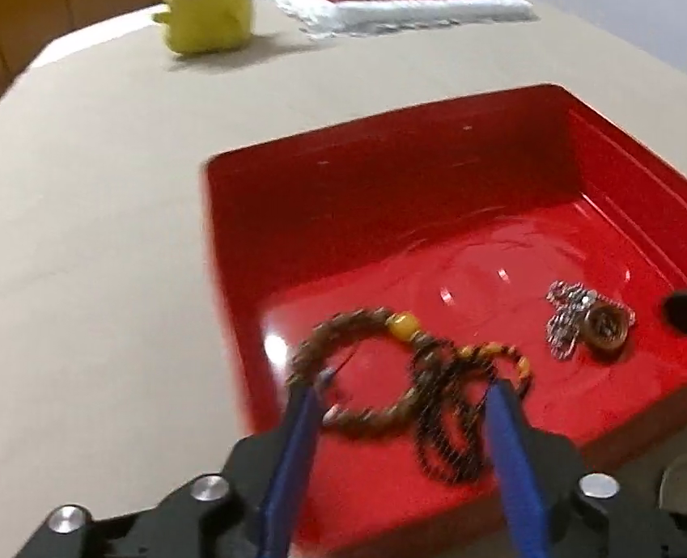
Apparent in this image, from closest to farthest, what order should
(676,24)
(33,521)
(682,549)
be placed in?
(682,549)
(33,521)
(676,24)

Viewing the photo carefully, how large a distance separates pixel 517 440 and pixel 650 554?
0.040 metres

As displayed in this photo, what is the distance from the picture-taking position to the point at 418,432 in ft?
0.716

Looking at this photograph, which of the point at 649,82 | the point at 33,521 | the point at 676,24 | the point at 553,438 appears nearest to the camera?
the point at 553,438

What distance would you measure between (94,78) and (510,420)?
744 mm

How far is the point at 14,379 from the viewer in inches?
10.36

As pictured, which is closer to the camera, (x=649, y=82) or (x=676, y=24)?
(x=649, y=82)

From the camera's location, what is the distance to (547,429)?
0.212m

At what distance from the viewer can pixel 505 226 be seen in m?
0.311

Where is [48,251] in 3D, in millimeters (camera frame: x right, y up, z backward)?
(-238, 20, -348)

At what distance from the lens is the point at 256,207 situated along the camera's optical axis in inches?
12.09

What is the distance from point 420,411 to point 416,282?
0.285 feet

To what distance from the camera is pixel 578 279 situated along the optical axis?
27.2 centimetres

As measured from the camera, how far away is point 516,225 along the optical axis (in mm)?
310

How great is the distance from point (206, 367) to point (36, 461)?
11.7cm

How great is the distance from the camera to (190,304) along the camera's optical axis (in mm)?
292

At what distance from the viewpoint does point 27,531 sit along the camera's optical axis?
0.194 m

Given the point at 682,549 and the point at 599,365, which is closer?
the point at 682,549

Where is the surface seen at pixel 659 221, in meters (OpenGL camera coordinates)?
(0.190, 0.034, -0.256)

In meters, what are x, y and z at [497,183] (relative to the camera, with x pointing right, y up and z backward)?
(0.108, 0.067, -0.334)

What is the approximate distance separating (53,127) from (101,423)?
1.478ft

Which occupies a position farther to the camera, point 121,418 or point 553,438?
point 121,418

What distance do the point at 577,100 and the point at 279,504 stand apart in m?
0.315
